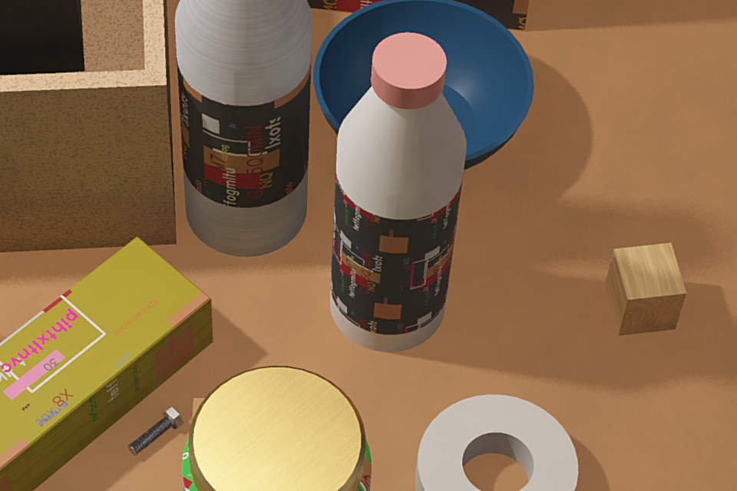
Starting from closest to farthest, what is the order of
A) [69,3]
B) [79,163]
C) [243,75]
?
[243,75], [79,163], [69,3]

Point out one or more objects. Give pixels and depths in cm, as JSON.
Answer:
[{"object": "block", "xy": [645, 288], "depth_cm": 91.1}, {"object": "bottle", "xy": [396, 200], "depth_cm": 82.4}]

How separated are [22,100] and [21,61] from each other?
0.15 metres

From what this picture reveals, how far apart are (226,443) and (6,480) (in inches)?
6.33

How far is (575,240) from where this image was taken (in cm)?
96.4

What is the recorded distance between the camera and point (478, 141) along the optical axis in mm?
988

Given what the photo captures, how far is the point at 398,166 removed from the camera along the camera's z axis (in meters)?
0.81

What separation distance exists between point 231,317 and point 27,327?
4.04 inches

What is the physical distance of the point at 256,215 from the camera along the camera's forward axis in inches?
36.33

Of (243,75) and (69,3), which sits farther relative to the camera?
(69,3)

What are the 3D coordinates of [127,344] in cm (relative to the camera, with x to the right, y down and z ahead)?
(-10.8, 4.4, 87.3)

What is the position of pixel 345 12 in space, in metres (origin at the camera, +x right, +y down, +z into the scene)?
(-0.012, -0.124, 1.045)

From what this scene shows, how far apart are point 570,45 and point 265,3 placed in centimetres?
26.3

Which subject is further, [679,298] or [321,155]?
[321,155]

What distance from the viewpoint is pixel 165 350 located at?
886 mm

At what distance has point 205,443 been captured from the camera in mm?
725

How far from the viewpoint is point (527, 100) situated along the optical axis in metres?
0.96

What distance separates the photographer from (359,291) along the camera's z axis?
88.7 centimetres
